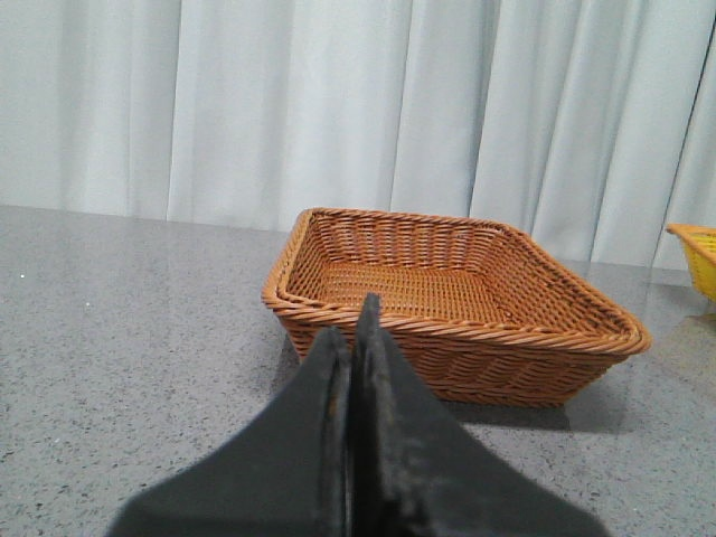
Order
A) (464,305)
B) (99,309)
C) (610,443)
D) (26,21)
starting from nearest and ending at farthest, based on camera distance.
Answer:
(610,443)
(99,309)
(464,305)
(26,21)

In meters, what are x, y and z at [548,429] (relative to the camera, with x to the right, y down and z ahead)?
(0.119, 0.116, 0.346)

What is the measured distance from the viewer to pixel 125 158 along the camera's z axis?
76.9cm

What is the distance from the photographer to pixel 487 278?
1.947 feet

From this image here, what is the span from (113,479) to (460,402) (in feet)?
0.69

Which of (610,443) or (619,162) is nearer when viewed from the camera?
(610,443)

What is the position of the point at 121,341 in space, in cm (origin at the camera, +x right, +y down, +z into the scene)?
(-17.5, 7.2, 40.7)

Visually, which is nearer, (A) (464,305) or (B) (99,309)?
(B) (99,309)

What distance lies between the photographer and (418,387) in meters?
0.09

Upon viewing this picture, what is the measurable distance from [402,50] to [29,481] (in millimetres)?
640

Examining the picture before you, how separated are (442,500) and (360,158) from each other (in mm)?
730

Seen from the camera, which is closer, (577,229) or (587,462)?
(587,462)

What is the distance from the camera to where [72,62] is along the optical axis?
73.5 cm

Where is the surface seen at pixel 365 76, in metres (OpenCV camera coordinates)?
(0.009, -0.227, 0.746)

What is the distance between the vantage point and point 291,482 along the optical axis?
6.2 cm

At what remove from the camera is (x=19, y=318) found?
428 millimetres

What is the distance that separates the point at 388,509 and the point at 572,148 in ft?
2.60

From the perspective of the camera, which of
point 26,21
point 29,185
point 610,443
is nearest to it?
point 610,443

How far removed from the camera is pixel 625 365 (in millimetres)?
456

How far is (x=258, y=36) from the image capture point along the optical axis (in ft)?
2.41

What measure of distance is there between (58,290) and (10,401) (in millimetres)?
196

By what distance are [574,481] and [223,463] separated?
28.3 centimetres

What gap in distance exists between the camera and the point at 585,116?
30.37 inches
